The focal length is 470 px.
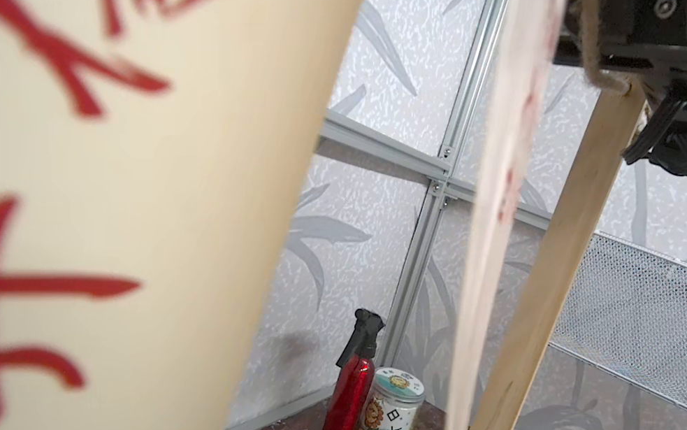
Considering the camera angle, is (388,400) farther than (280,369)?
No

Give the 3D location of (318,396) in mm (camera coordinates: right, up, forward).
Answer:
(-38, -283, 772)

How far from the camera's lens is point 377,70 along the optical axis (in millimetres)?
688

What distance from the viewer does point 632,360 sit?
0.675m

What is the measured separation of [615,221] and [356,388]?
1.648 ft

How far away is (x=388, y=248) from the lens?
2.805ft

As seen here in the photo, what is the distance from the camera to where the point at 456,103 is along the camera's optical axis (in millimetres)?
879

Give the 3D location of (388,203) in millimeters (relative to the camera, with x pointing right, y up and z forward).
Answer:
(82, 16, 810)

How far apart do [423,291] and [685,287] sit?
0.469 m

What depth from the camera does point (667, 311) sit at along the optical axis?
0.651 metres

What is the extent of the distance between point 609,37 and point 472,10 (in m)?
0.777

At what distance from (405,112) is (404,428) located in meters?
0.455

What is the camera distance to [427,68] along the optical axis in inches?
30.73

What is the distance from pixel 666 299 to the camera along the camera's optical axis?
65.2 cm

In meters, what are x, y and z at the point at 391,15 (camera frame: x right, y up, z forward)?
(0.072, 0.250, 0.677)

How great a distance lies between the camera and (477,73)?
869 millimetres

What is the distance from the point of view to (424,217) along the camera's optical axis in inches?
35.50

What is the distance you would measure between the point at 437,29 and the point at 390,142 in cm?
20.2

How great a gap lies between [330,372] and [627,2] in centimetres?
77.8
